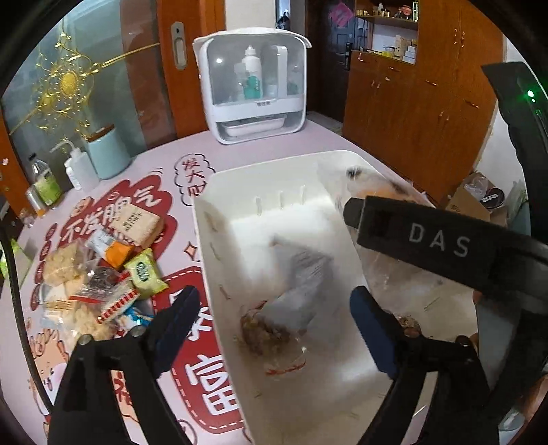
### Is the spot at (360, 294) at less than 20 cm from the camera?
yes

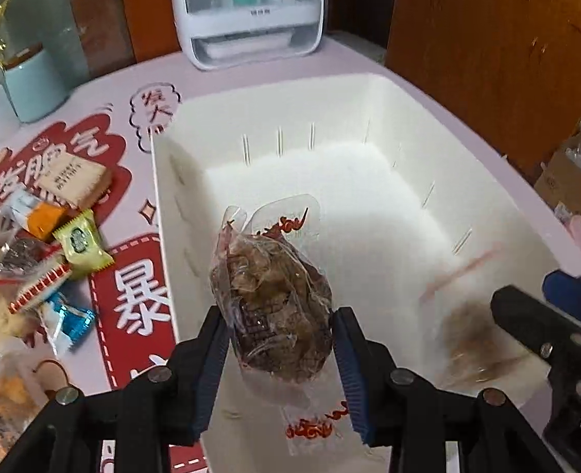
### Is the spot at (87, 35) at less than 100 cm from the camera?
yes

